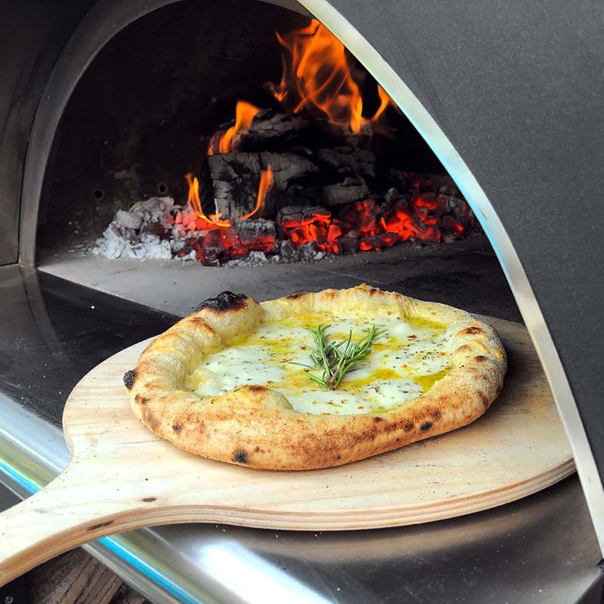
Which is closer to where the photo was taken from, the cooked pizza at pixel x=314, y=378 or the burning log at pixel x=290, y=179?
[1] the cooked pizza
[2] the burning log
[1]
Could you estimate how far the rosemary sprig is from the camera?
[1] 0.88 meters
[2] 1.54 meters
[1]
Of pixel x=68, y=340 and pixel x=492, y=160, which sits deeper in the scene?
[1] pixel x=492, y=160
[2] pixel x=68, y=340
[2]
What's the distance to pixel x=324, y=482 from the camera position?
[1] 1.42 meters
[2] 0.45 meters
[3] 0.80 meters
[3]
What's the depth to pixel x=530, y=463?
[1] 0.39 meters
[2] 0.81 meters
[2]
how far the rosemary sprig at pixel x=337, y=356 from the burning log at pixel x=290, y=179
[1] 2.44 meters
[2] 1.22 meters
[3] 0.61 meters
[3]
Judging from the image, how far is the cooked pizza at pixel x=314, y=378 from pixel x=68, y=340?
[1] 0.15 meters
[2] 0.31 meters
[2]
